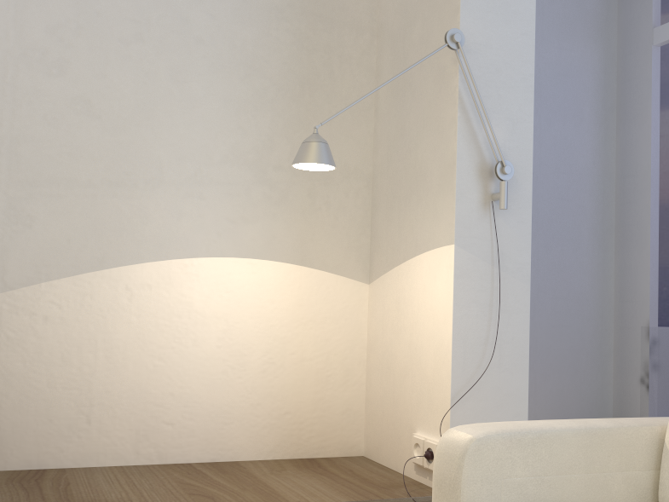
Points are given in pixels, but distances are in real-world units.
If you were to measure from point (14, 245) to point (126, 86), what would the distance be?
2.59ft

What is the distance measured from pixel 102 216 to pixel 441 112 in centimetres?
142

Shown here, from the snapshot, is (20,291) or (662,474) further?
(20,291)

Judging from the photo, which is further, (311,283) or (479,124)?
(311,283)

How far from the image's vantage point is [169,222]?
124 inches

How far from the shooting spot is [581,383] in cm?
545

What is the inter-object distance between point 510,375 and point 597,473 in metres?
1.05

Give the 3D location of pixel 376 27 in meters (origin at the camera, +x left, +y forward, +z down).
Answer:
(-0.20, 3.58, -1.05)

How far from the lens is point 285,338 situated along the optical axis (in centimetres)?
332

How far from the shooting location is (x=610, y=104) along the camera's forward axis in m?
5.68

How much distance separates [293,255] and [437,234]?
2.31 feet

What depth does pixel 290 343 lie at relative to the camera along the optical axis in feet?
10.9

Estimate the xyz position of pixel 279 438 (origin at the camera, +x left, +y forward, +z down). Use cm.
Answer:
(24, 328, 82)

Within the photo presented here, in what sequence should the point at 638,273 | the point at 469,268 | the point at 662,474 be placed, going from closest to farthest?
the point at 662,474 → the point at 469,268 → the point at 638,273

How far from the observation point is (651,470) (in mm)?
1942

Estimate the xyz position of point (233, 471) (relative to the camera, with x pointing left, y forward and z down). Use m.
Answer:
(0.41, 3.00, 0.88)

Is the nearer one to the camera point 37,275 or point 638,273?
point 37,275

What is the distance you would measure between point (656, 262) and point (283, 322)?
3.19 m

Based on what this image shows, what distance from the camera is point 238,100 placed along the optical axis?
329cm

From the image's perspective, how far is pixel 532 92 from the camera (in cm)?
304

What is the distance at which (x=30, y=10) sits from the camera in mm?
2957

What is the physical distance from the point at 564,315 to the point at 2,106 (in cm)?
399

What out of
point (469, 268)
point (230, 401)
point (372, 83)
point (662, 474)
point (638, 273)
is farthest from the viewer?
point (638, 273)
